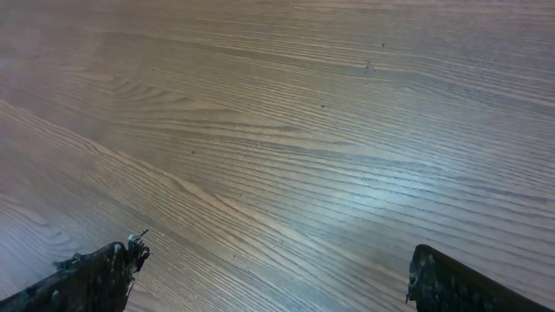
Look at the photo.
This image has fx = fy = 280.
Operator: Does the surface at (265, 143) lie farther from the camera than the surface at (324, 275)?
Robot: Yes.
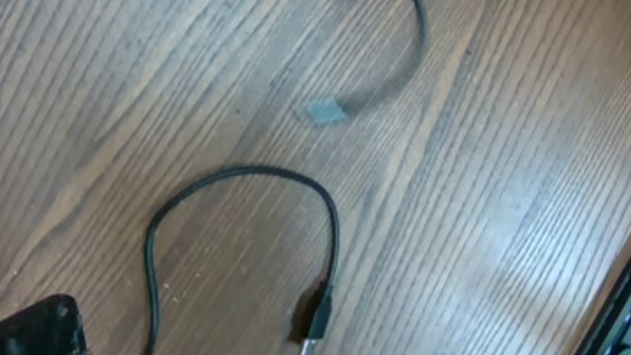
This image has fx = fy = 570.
Operator: Does the surface at (16, 343) lie farther from the camera than the surface at (213, 129)?
Robot: No.
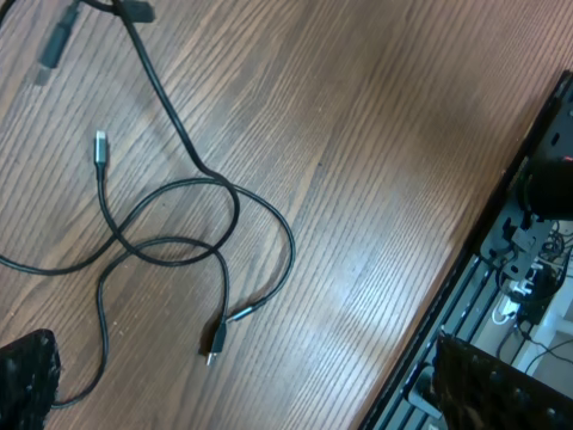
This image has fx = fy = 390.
Operator: Does the surface at (192, 18) lie farther from the camera than the surface at (542, 397)?
Robot: Yes.
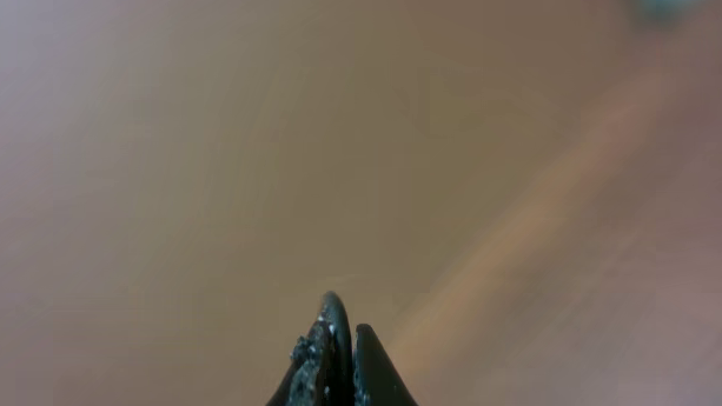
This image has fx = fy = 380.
Operator: Does the surface at (348, 105) lie farther from the camera than the surface at (399, 297)?
Robot: No.
